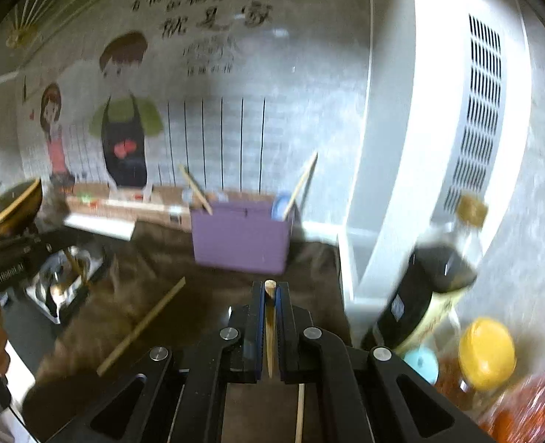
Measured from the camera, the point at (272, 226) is 0.383 meters away.
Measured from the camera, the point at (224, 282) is 0.392 meters away.
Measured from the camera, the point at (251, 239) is 0.394 meters away.
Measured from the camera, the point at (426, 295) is 0.179 meters away.
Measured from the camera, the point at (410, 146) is 0.196 meters away.
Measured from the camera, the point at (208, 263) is 0.424 meters away.
